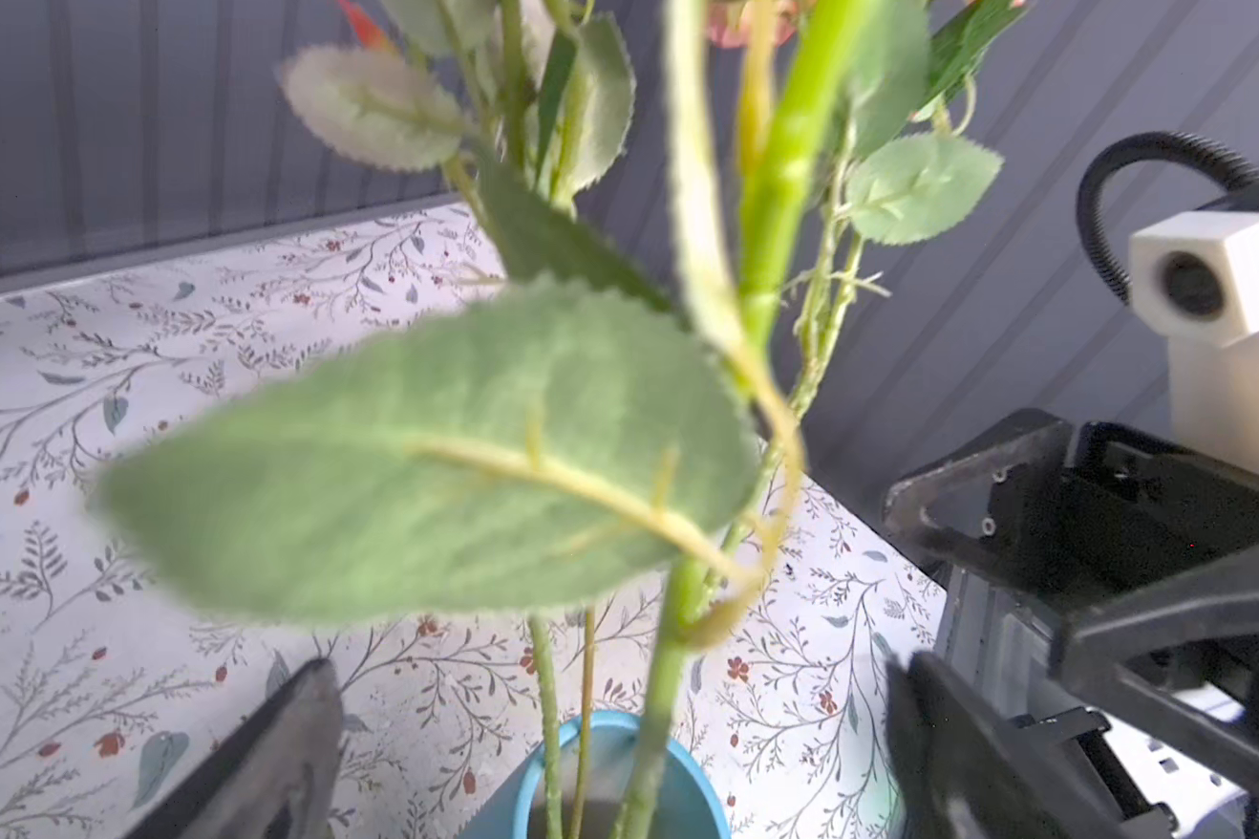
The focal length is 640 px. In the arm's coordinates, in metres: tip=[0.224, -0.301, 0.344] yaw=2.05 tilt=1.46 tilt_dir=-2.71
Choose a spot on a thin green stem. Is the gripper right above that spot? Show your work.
Thin green stem: at (550, 763)
Going straight down, the gripper lands at: (612, 696)
Gap right in the image ≈ 0.021 m (as if seen from straight overhead; perspective puts the point's pixel left of the landing spot)
Gap up in the image ≈ 0.040 m (as if seen from straight overhead; perspective puts the point's pixel below the landing spot)
Image right, in the arm's axes = (cos(yaw), sin(yaw)) = (cos(2.05), sin(2.05)) = (-0.461, 0.887)
Image up, in the arm's axes = (-sin(yaw), cos(yaw)) = (-0.887, -0.461)
Move = gap right × image right + gap up × image up = 0.021 × (-0.461, 0.887) + 0.040 × (-0.887, -0.461) = (-0.045, 0.000) m
New position = tip + move = (0.224, -0.301) + (-0.045, 0.000) = (0.179, -0.301) m
Distance to move = √((-0.045)² + 0.000²) = 0.045 m
Lined up (within 0.02 m)? 0.045 ≥ 0.02, so no
